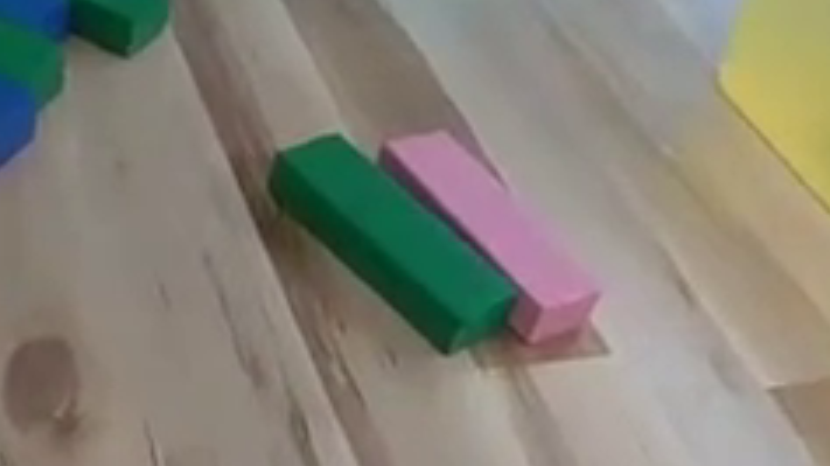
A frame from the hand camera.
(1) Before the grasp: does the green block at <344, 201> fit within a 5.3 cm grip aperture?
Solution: Yes
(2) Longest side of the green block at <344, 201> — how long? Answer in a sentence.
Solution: Measured along its longest side, the green block at <344, 201> is about 7.8 cm.
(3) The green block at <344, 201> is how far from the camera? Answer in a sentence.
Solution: Along the camera's viewing axis, the green block at <344, 201> is 31.3 cm out.
